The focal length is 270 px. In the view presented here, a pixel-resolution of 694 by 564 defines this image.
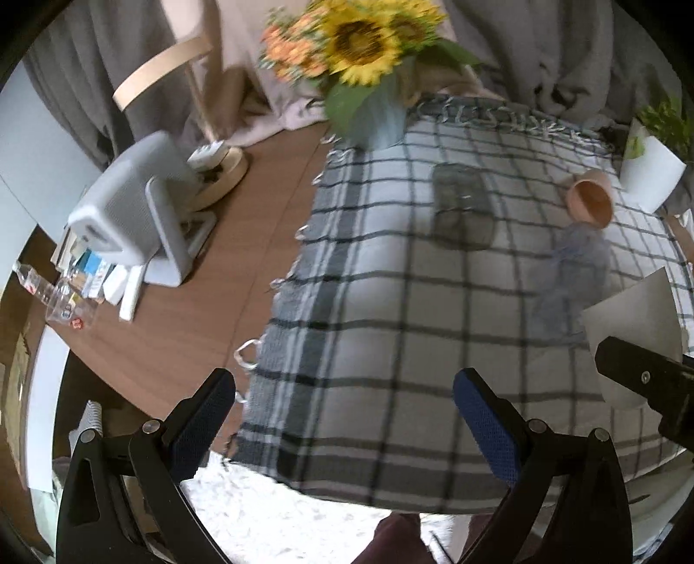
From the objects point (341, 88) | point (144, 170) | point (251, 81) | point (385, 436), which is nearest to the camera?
point (385, 436)

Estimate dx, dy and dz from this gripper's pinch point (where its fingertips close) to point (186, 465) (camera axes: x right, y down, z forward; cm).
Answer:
(-4.9, 1.9, -7.0)

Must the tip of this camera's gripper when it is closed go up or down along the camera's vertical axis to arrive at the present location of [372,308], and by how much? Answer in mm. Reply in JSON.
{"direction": "up", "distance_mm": 21}

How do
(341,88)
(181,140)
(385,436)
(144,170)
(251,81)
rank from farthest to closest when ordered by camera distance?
(181,140) > (251,81) > (341,88) > (144,170) > (385,436)

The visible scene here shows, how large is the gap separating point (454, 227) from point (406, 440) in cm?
22.7

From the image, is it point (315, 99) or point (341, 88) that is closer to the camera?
point (341, 88)

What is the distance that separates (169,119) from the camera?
1.541ft

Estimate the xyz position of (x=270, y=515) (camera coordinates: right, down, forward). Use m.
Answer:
(-0.282, 0.849, 0.733)

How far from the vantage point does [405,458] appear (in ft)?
0.587

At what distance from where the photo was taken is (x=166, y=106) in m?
0.433

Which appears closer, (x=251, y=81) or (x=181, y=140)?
(x=251, y=81)

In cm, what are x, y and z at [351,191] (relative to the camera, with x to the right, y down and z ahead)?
(1.1, -14.0, 34.2)

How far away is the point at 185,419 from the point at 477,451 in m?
0.207

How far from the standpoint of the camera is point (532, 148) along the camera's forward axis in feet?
1.115

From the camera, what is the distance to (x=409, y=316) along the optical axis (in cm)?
24.0

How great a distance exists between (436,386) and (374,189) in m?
0.256

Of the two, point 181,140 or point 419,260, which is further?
point 181,140

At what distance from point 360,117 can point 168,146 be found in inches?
10.81

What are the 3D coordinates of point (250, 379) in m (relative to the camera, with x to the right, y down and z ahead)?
(-0.091, 0.083, 0.241)

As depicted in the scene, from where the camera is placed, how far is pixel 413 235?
0.284 meters

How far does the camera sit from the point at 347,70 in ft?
0.733

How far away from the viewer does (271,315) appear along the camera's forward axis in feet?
0.887

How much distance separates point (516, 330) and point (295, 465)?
23.2cm

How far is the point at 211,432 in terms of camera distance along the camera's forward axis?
8.0 cm

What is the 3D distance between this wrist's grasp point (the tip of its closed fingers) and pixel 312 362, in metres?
0.113

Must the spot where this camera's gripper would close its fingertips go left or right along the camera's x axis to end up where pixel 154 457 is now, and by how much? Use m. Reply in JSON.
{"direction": "left", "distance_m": 0.052}

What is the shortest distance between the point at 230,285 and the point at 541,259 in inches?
14.56
